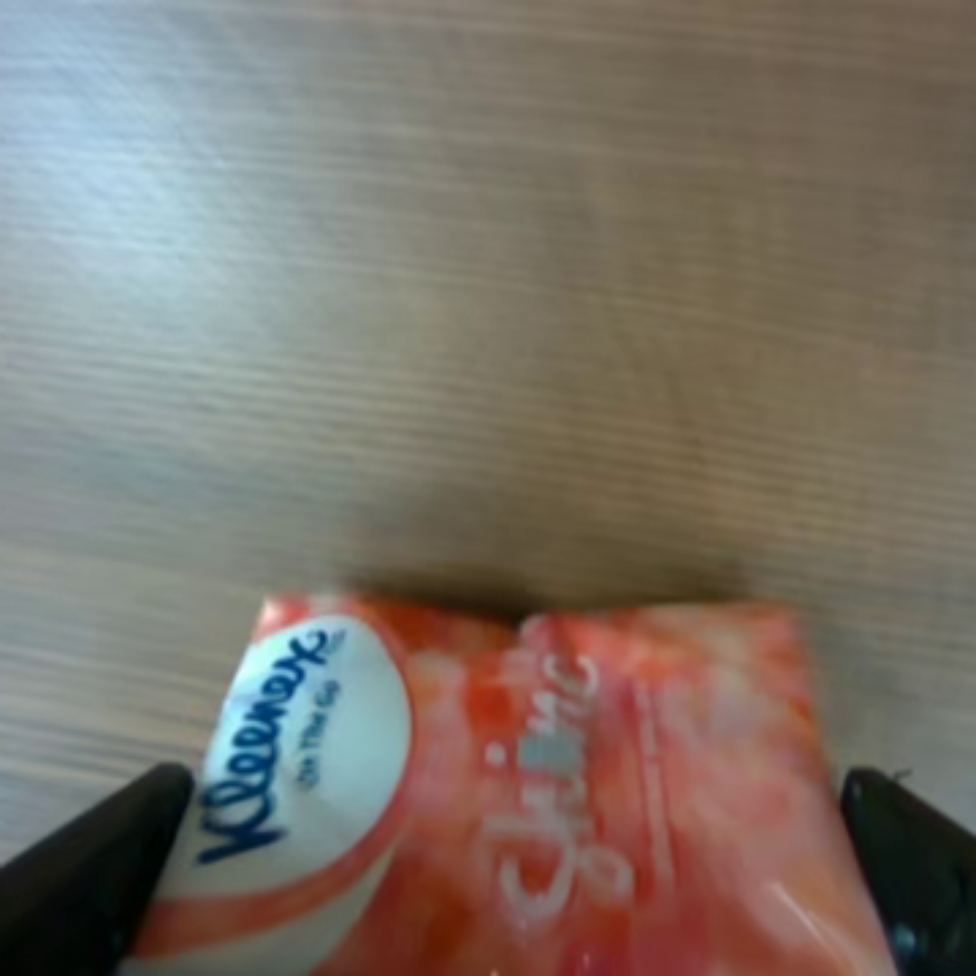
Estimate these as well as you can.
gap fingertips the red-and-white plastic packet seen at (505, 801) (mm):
9
